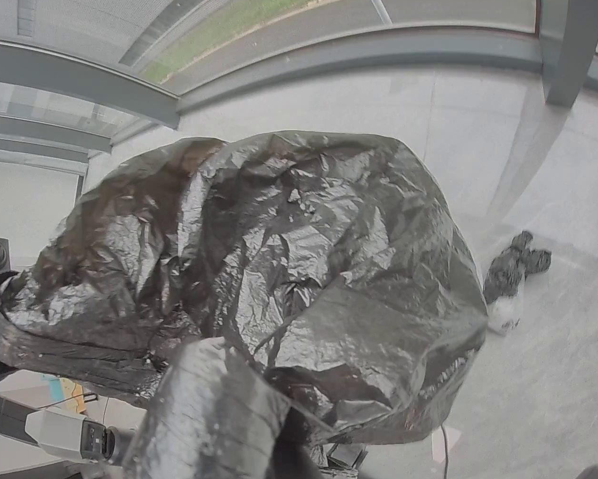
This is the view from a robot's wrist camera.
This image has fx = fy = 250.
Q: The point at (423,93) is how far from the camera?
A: The depth of the point at (423,93) is 21.9 inches.
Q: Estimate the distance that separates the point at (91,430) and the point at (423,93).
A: The straight-line distance between the point at (91,430) and the point at (423,93) is 41.0 inches.
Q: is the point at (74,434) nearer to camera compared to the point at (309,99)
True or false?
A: True
